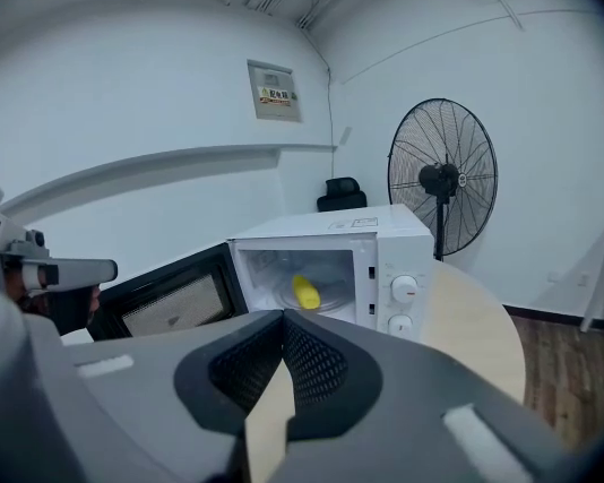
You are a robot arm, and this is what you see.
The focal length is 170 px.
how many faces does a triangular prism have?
a triangular prism has five faces.
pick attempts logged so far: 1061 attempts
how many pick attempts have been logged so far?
1061 attempts
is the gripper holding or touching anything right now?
no, nothing
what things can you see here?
microwave, yellow object, fan, table, gripper, wall panel, black chair
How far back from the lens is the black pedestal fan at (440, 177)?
around 71 centimetres
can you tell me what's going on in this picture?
a gripper is facing an open white microwave on a table with a yellow object inside, in a white-walled room.
